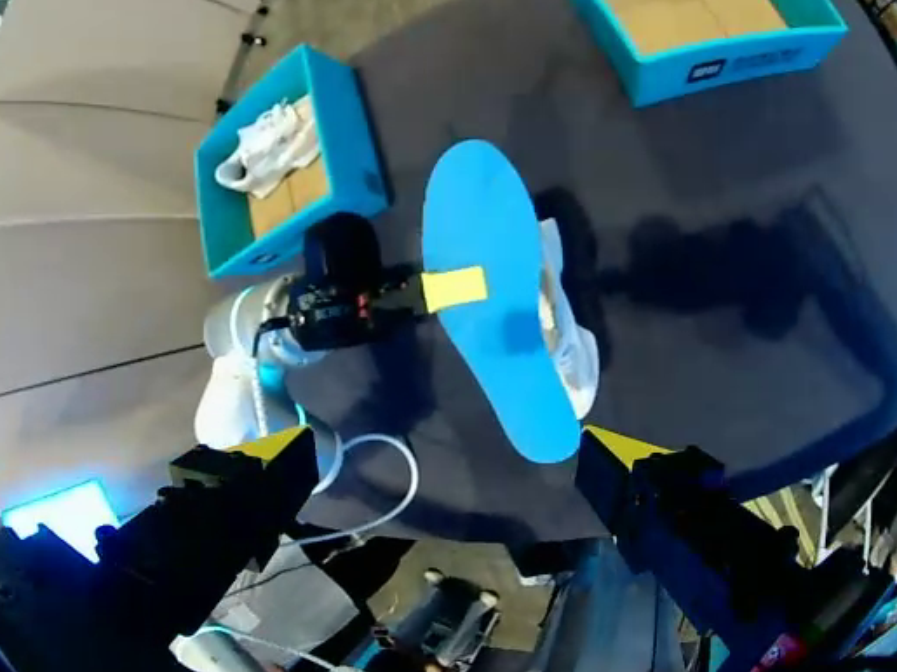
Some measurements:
larger camera distance the shoe or the insole: The shoe.
object width the insole: 8 cm.
measured distance the insole located at [497, 298] to the shoe located at [566, 347]: 20 cm.
